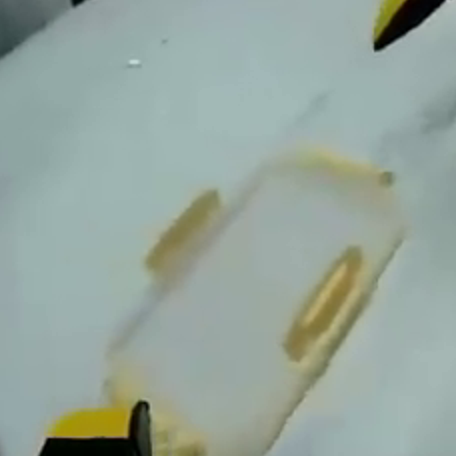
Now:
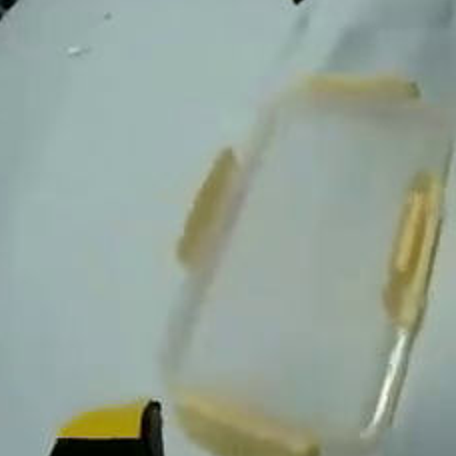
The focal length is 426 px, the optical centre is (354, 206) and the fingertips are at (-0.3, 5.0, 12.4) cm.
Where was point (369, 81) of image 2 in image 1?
[351, 163]
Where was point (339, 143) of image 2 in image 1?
[308, 208]
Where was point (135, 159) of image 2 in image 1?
[145, 174]
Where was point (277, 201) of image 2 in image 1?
[242, 243]
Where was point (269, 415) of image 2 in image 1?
[176, 409]
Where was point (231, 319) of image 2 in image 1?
[173, 326]
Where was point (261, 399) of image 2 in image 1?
[175, 396]
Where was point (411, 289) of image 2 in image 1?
[316, 342]
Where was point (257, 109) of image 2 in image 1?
[260, 160]
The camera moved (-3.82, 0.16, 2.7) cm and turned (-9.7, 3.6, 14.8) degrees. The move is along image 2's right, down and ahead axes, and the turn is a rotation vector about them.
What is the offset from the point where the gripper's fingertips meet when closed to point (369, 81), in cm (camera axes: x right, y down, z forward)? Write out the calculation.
In image 1: (351, 163)
Lens distortion: small
Without the rotation = (351, 163) rotated by (9.7, -3.6, -14.8) degrees = (303, 95)
Shift in x = 303 - 369 = -66 px
Pixels from centre = 303 - 354 = -51 px
Depth = (focal length * move right - pixels from centre * move ahead) / shift = (426 * (-3.82) - (-51) * 2.7) / (-66) = (-1627.32 - (-137.7)) / (-66) = -1489.62 / (-66) = 22.6 cm
Right of the camera: about 0.8 cm
Down from the camera: about -6.9 cm
From the fingertips = (right, down, depth) - fingertips = (0.8, -6.9, 22.6) - (-0.3, 5.0, 12.4) = (1.1, -11.9, 10.2) cm
Between the fingers? no
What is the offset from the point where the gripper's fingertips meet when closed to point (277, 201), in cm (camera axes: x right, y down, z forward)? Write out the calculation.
In image 1: (242, 243)
Lens distortion: small
Without the rotation = (242, 243) rotated by (9.7, -3.6, -14.8) degrees = (218, 203)
Shift in x = 218 - 277 = -59 px
Pixels from centre = 218 - 354 = -136 px
Depth = (focal length * move right - pixels from centre * move ahead) / shift = (426 * (-3.82) - (-136) * 2.7) / (-59) = (-1627.32 - (-367.2)) / (-59) = -1260.12 / (-59) = 21.4 cm
Right of the camera = (x - centre x) * depth / focal length = (277 - 354) * 21.4 / 426 = -3.9 cm
Down from the camera = (y - centre y) * depth / focal length = (201 - 206) * 21.4 / 426 = -0.3 cm
From the fingertips = (right, down, depth) - fingertips = (-3.9, -0.3, 21.4) - (-0.3, 5.0, 12.4) = (-3.6, -5.3, 9.0) cm
Between the fingers? no
